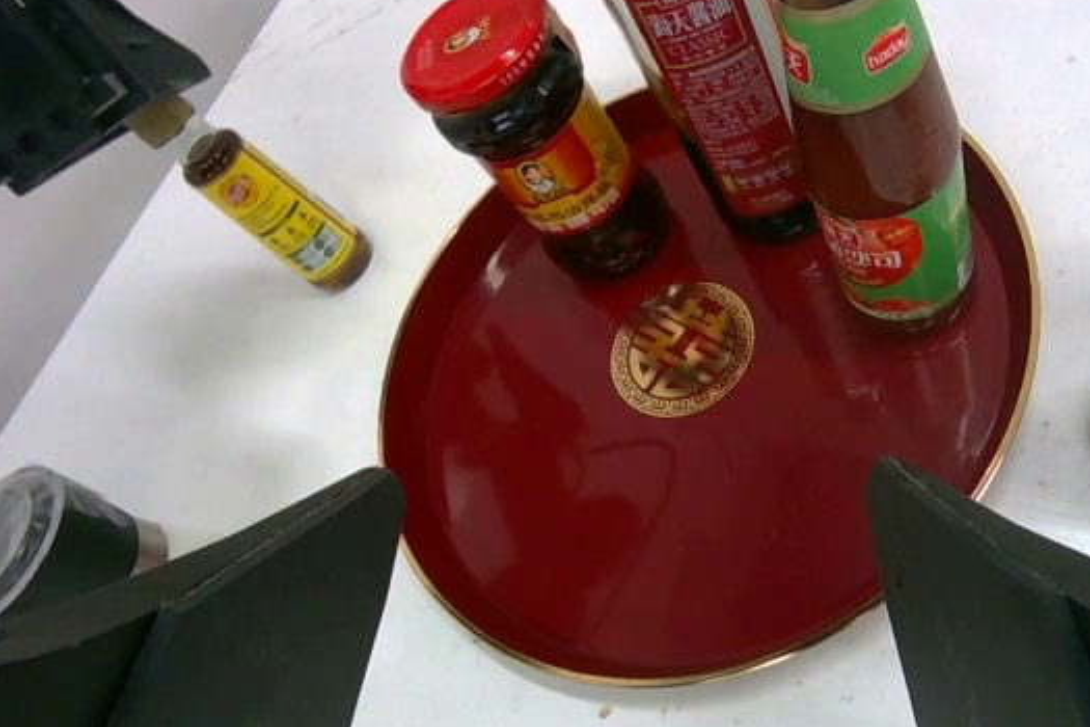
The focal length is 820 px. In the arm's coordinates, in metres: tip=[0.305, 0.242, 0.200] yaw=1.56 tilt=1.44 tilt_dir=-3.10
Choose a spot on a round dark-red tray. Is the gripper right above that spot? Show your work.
Round dark-red tray: at (621, 545)
Where the gripper would land: (845, 674)
Gap right in the picture ≈ -0.085 m
Gap up in the picture ≈ 0.058 m
Picture right, in the arm's axes = (cos(yaw), sin(yaw)) = (cos(1.56), sin(1.56)) = (0.011, 1.000)
Picture up, in the arm's axes = (-sin(yaw), cos(yaw)) = (-1.000, 0.011)
Move = gap right * picture right + gap up * picture up = -0.085 * (0.011, 1.000) + 0.058 * (-1.000, 0.011) = (-0.059, -0.084) m
Target = tip + move = (0.305, 0.242) + (-0.059, -0.084) = (0.246, 0.158) m
Length of the move = sqrt((-0.059)^2 + (-0.084)^2) = 0.103 m
Lined up (within 0.02 m)? 0.103 >= 0.02, so no
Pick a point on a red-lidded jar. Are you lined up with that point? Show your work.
Red-lidded jar: at (493, 65)
Where the gripper would land: (845, 674)
Gap right in the picture ≈ -0.073 m
Gap up in the picture ≈ 0.194 m
Picture right, in the arm's axes = (cos(yaw), sin(yaw)) = (cos(1.56), sin(1.56)) = (0.011, 1.000)
Picture up, in the arm's axes = (-sin(yaw), cos(yaw)) = (-1.000, 0.011)
Move = gap right * picture right + gap up * picture up = -0.073 * (0.011, 1.000) + 0.194 * (-1.000, 0.011) = (-0.195, -0.071) m
Target = tip + move = (0.305, 0.242) + (-0.195, -0.071) = (0.110, 0.171) m
Length of the move = sqrt((-0.195)^2 + (-0.071)^2) = 0.208 m
Lined up (within 0.02 m)? 0.208 >= 0.02, so no
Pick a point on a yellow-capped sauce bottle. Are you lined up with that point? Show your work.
Yellow-capped sauce bottle: at (229, 171)
Where the gripper would land: (845, 674)
Gap right in the picture ≈ -0.262 m
Gap up in the picture ≈ 0.252 m
Picture right, in the arm's axes = (cos(yaw), sin(yaw)) = (cos(1.56), sin(1.56)) = (0.011, 1.000)
Picture up, in the arm's axes = (-sin(yaw), cos(yaw)) = (-1.000, 0.011)
Move = gap right * picture right + gap up * picture up = -0.262 * (0.011, 1.000) + 0.252 * (-1.000, 0.011) = (-0.255, -0.259) m
Target = tip + move = (0.305, 0.242) + (-0.255, -0.259) = (0.050, -0.017) m
Length of the move = sqrt((-0.255)^2 + (-0.259)^2) = 0.363 m
Lined up (within 0.02 m)? 0.363 >= 0.02, so no
